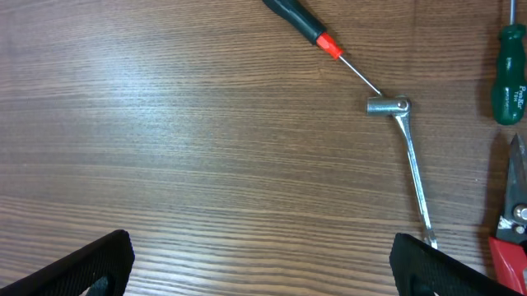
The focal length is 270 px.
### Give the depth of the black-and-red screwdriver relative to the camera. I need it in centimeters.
Roughly 22.6cm

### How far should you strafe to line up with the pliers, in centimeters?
Right by 19.1cm

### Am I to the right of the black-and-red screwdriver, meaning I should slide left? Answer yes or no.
No

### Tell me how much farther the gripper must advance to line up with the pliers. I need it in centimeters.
Roughly 8.5cm

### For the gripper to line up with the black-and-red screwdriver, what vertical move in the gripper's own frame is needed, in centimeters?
Up by 6.8cm

